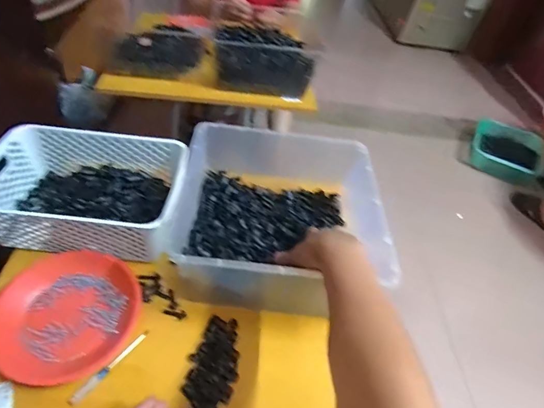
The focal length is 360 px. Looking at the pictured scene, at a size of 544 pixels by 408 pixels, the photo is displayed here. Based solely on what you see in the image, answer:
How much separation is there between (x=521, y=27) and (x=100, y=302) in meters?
2.799

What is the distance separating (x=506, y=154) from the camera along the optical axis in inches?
72.29

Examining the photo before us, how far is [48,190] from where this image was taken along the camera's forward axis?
0.671 metres

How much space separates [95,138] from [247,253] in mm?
356

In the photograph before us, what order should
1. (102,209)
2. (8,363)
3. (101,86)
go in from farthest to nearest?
(101,86), (102,209), (8,363)

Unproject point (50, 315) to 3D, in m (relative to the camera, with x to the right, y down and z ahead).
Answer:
(-0.317, 0.159, 0.489)

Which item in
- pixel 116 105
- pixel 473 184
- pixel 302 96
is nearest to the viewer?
pixel 302 96

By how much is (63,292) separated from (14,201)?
218 mm

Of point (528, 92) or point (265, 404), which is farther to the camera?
point (528, 92)

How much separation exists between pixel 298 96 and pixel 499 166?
115.8 cm

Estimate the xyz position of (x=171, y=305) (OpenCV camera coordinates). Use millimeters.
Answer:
(-151, 151, 528)

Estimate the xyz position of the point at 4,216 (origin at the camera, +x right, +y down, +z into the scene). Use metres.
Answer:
(-0.388, 0.018, 0.491)

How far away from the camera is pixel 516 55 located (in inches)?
93.85

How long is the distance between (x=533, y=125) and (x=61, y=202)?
249.0cm

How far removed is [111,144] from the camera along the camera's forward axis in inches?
25.12

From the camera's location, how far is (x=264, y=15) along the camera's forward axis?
4.108 feet

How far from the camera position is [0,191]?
1.852ft

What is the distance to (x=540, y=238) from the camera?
155.4 cm

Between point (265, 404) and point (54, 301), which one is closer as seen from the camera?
point (265, 404)

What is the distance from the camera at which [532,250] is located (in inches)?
61.40

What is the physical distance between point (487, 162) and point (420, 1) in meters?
1.348

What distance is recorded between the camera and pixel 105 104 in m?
1.489

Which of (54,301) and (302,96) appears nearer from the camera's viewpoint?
(54,301)
